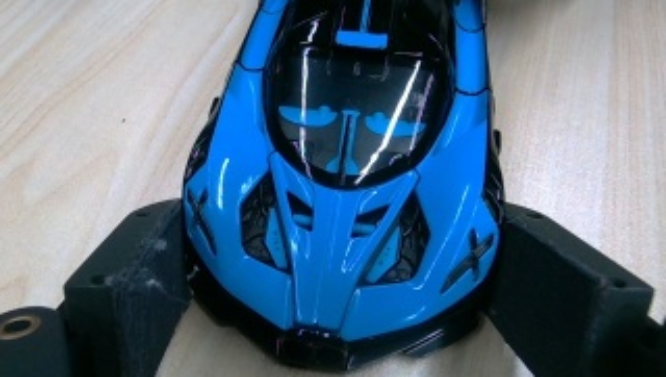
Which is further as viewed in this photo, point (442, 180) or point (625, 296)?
point (442, 180)

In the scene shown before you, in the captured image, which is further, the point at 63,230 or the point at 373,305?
the point at 63,230

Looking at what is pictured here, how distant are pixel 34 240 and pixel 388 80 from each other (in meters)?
0.097

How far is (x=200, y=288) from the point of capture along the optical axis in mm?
84

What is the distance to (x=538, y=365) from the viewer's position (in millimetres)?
77

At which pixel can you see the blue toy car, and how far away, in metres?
(350,159), 0.086 metres

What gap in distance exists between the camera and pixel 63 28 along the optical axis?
0.505ft

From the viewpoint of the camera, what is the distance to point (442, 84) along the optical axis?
3.73 inches

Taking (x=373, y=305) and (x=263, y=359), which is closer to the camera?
(x=373, y=305)

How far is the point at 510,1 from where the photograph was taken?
0.166m

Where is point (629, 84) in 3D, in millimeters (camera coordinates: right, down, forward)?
(89, -31, 146)

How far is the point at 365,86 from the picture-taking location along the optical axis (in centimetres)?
9.3

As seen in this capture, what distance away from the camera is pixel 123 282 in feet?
0.201

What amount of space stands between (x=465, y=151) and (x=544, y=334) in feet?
0.113

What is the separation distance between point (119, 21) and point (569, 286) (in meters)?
0.159

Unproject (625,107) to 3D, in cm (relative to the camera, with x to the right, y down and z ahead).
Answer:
(8.5, -2.4, 14.1)

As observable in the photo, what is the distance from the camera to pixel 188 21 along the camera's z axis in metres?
0.157

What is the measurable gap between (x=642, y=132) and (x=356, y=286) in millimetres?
106
